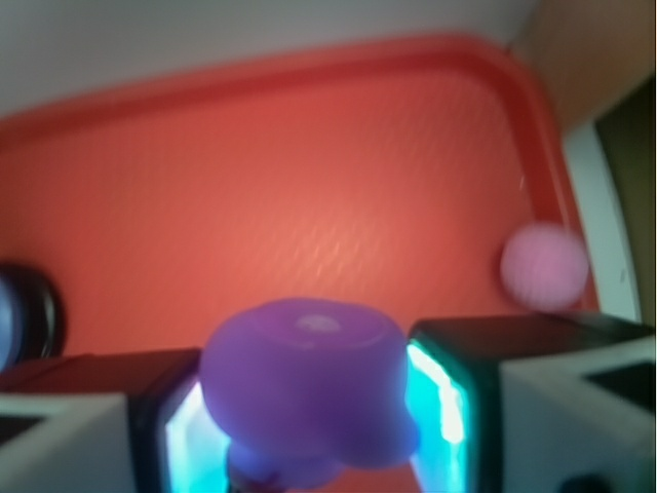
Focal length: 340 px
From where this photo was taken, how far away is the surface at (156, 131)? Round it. Its depth is about 22 centimeters.
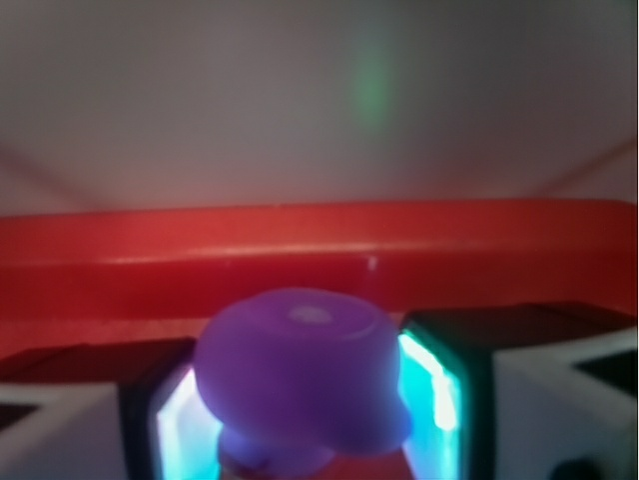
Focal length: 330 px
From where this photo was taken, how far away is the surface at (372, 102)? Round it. Its depth is about 9 centimeters.
